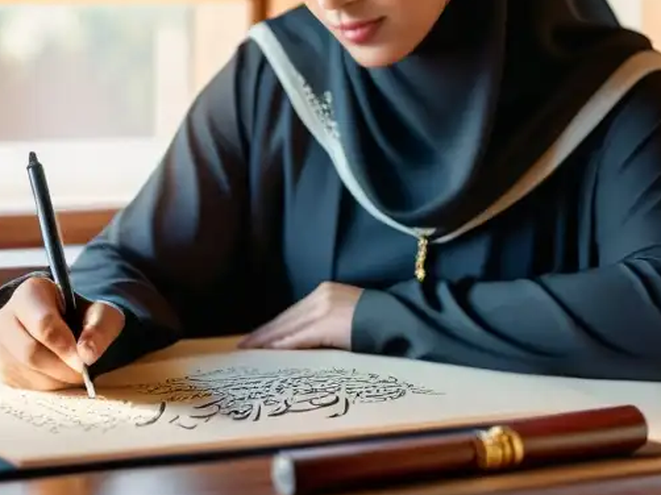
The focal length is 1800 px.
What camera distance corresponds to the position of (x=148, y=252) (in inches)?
88.5

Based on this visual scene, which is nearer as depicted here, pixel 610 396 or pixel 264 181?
pixel 610 396

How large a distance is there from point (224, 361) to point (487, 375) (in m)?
0.30

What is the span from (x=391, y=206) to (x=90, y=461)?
69 cm

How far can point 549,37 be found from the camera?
2.19m

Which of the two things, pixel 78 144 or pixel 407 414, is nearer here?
pixel 407 414

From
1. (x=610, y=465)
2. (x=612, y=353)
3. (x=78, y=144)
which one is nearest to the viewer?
(x=610, y=465)

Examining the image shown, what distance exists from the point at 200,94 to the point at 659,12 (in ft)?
3.37

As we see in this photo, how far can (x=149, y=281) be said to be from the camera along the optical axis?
87.6 inches

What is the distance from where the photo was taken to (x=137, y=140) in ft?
9.25

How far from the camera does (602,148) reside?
7.19 feet

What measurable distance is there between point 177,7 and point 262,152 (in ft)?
1.94

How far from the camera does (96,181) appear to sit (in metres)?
2.78

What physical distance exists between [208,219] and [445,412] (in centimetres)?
58

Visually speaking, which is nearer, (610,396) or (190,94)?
(610,396)

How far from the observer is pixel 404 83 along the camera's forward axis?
2.18 metres

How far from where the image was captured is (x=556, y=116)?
2.18m

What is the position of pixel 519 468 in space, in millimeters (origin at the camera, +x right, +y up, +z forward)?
(170, -199, 1648)

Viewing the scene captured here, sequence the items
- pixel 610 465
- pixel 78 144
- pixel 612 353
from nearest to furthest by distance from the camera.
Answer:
pixel 610 465
pixel 612 353
pixel 78 144

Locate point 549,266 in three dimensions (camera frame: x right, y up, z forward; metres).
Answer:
(0.27, -0.02, 2.22)

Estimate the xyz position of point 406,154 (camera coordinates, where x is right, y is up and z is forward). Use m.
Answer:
(0.09, 0.11, 2.21)

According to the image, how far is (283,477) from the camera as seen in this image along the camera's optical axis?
1.54 metres

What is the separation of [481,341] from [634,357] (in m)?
0.17
